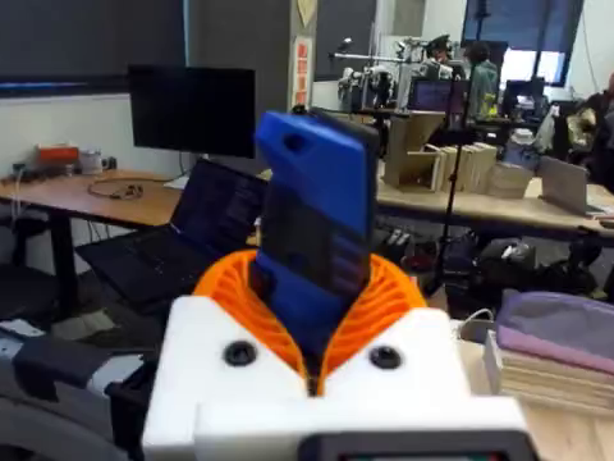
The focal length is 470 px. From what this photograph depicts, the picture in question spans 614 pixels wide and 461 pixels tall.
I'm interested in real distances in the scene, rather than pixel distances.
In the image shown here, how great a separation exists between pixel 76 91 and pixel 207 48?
94.8 cm

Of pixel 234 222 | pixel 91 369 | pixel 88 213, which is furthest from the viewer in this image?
pixel 88 213

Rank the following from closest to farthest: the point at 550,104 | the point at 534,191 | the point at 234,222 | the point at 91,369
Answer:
the point at 91,369 → the point at 234,222 → the point at 534,191 → the point at 550,104

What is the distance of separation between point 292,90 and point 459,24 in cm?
329.8

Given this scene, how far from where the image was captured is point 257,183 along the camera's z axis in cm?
107.0

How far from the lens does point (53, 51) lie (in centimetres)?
199.3

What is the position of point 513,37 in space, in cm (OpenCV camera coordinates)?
(225.5, -210.8, 509.9)

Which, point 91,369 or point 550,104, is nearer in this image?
point 91,369

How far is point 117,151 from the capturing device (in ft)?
7.734

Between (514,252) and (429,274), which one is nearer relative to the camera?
(514,252)

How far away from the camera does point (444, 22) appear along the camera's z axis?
17.347 ft

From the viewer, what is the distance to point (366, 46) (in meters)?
5.301

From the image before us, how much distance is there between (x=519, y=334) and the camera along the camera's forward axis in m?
0.741

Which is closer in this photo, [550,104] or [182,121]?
[182,121]

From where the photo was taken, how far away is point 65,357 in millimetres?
432

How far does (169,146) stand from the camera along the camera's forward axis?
1910mm

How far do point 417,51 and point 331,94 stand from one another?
49.18 inches

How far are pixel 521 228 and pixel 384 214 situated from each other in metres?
0.566

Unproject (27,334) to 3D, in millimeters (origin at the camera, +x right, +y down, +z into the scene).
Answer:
(-276, 103, 460)

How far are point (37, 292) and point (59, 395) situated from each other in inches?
51.54

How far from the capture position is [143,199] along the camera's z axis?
5.789ft

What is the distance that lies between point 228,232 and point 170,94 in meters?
0.969

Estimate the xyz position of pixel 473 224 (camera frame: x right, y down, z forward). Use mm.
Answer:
(712, -25, 2007)
